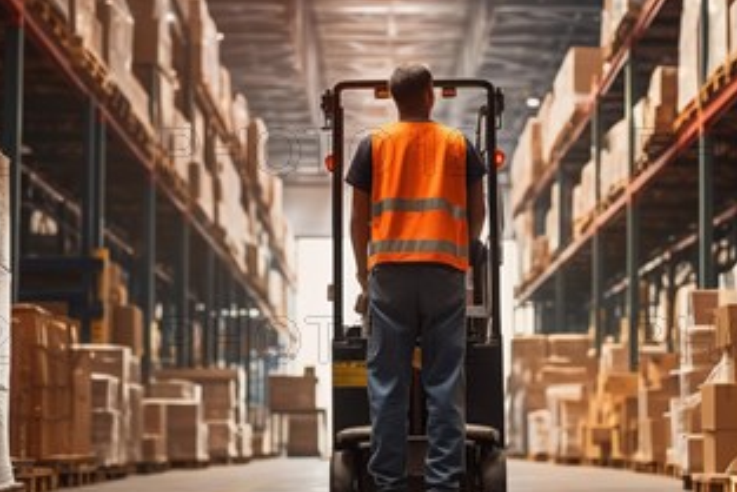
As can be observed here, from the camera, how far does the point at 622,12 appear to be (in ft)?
66.1

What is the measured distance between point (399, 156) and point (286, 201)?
41533 millimetres

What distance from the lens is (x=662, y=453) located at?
17.5m

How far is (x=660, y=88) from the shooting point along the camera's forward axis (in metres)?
18.4

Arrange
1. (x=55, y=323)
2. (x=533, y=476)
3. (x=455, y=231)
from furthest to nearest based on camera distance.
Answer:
1. (x=533, y=476)
2. (x=55, y=323)
3. (x=455, y=231)

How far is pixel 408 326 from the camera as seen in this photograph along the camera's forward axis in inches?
262

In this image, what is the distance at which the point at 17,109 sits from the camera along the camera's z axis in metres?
13.5

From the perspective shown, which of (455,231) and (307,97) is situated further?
(307,97)

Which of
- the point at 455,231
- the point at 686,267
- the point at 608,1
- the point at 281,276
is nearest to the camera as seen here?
the point at 455,231

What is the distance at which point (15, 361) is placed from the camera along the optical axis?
39.7 feet

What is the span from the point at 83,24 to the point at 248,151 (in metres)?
15.0

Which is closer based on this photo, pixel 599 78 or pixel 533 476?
pixel 533 476

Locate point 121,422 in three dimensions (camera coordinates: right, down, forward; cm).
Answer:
(-237, 170, 1681)

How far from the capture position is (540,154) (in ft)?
96.0

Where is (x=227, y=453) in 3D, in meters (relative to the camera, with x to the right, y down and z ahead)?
(-2.06, 3.03, 25.57)

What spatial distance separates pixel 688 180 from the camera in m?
23.6

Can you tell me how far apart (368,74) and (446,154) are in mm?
30577

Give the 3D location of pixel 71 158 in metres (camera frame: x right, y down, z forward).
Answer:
(-3.68, -1.08, 21.69)

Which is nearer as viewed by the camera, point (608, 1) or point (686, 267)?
point (608, 1)

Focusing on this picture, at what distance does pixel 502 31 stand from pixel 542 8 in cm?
193

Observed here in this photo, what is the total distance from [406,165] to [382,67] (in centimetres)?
2958

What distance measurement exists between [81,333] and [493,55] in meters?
15.7

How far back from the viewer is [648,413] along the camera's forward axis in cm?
1771
